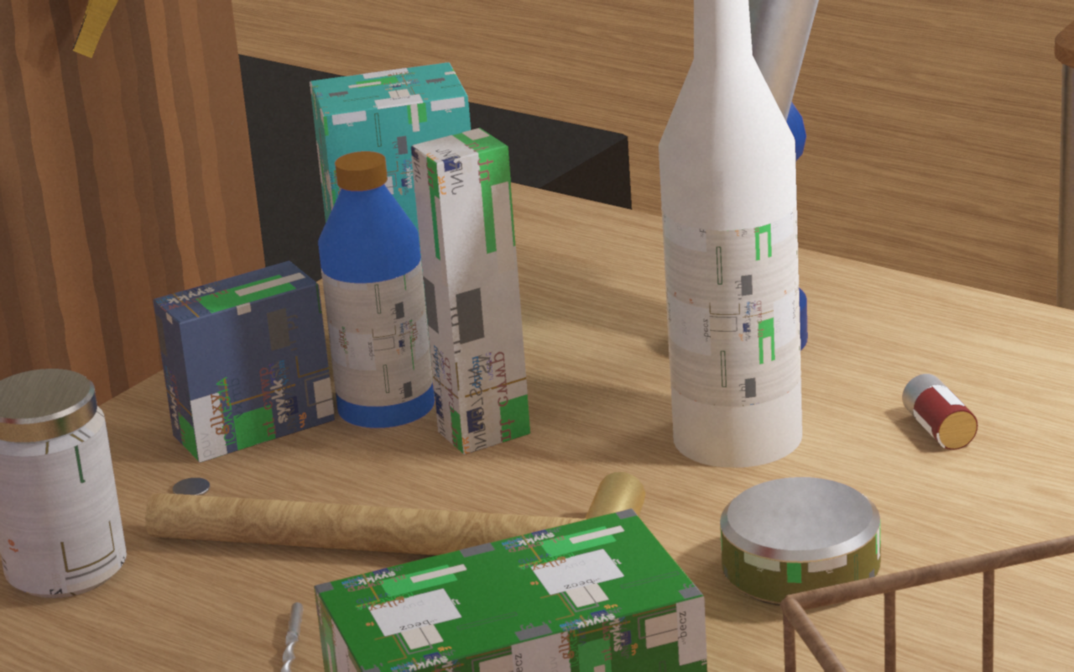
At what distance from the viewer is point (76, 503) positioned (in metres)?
1.377

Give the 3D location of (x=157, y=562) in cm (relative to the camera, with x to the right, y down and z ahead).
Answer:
(-21.2, 12.6, 143.0)

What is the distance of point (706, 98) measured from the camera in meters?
1.401

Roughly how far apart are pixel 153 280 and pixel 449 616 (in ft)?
2.723

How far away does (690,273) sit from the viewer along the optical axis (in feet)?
4.714

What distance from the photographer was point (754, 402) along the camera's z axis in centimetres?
146.4

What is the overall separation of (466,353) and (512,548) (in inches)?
8.78

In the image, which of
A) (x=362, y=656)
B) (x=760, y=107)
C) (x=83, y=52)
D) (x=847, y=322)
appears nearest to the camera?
(x=362, y=656)

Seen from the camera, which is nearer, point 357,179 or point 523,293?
point 357,179

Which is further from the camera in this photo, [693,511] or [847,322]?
[847,322]

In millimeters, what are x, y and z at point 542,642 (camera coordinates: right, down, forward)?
(3, 146, 1219)

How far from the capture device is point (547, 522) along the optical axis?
54.73 inches

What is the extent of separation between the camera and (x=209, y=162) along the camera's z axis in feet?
6.657

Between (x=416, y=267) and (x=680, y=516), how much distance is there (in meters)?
0.228

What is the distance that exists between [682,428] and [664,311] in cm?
19.6

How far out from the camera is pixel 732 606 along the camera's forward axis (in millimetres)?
1349

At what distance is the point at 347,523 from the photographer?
1.412 m
